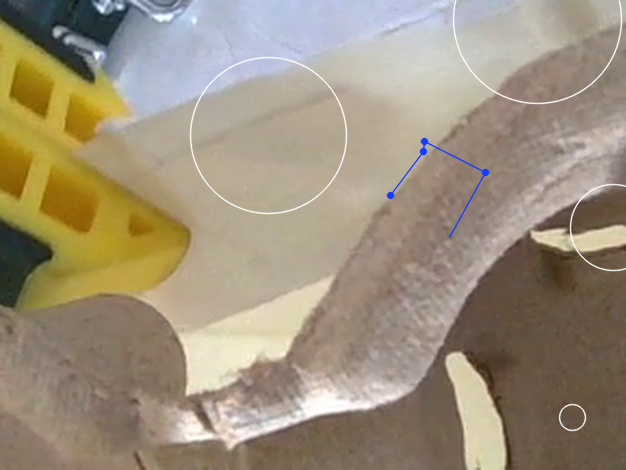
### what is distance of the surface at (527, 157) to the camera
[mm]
The depth is 71 millimetres.

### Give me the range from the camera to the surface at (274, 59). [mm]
473 millimetres.

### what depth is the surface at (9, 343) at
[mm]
72 millimetres from the camera.

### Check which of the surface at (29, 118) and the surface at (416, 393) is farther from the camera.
I'd go with the surface at (29, 118).

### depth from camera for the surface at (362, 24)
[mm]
445 millimetres.

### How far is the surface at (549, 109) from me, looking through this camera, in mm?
Approximately 71 millimetres.

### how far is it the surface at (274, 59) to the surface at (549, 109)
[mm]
Somewhere around 413 millimetres.

